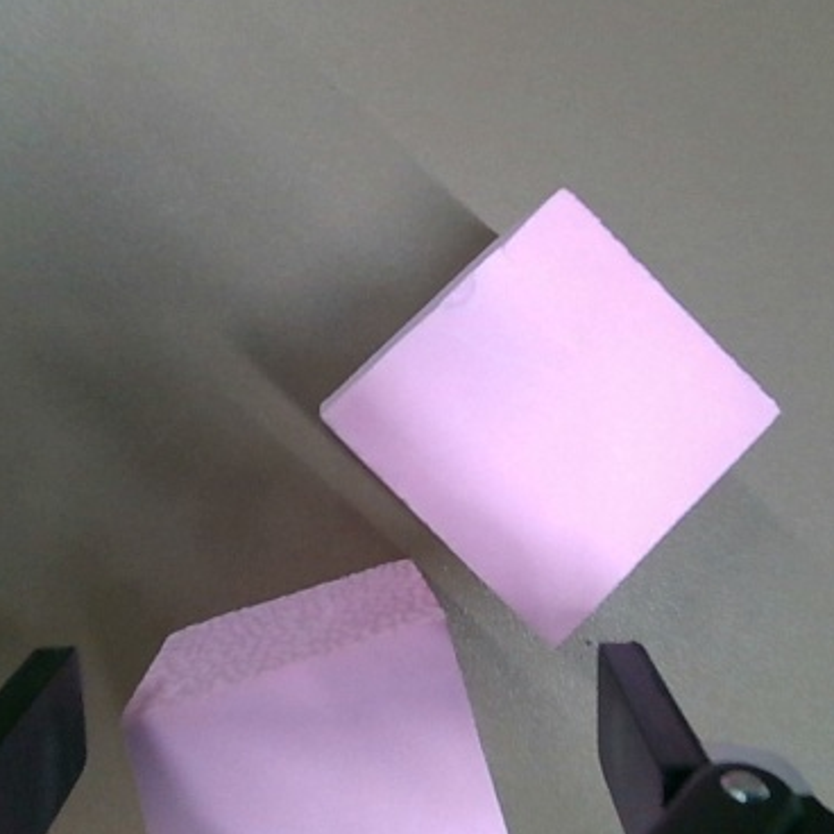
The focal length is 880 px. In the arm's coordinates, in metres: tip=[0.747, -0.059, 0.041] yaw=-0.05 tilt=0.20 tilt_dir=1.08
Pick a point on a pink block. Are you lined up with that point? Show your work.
Pink block: pixel (316, 755)
Where the gripper would land: (342, 658)
Offset right in the picture: about -0.004 m
Offset up in the picture: about -0.011 m
Picture right, in the arm's axes = (cos(yaw), sin(yaw)) = (cos(-0.05), sin(-0.05)) = (0.999, -0.050)
Picture up, in the arm's axes = (-sin(yaw), cos(yaw)) = (0.050, 0.999)
Move = offset right * picture right + offset up * picture up = -0.004 * (0.999, -0.050) + (-0.011) * (0.050, 0.999) = (-0.005, -0.011) m
Goal = tip + move = (0.747, -0.059) + (-0.005, -0.011) = (0.742, -0.070) m
Distance to move = sqrt((-0.005)^2 + (-0.011)^2) = 0.012 m
Lined up (within 0.02 m)? 0.012 < 0.02, so yes
